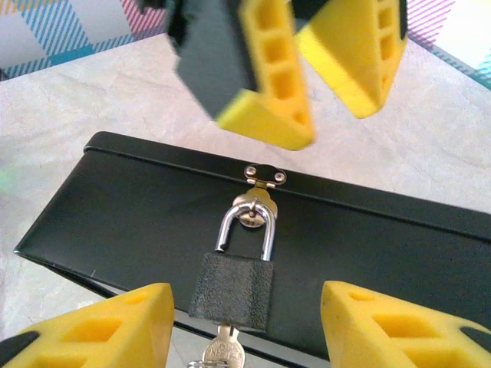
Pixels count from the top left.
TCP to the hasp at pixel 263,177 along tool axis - 0.079 m.
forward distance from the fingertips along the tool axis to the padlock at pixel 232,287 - 0.025 m.
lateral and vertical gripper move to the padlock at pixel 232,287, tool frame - Left: 0.005 m, then down: 0.020 m.
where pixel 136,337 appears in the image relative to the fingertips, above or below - Below.
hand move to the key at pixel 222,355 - Left: 0.009 m, then down: 0.035 m, then forward: 0.005 m.
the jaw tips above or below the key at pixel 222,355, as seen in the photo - Above.
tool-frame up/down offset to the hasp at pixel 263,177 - Up: 0.005 m.
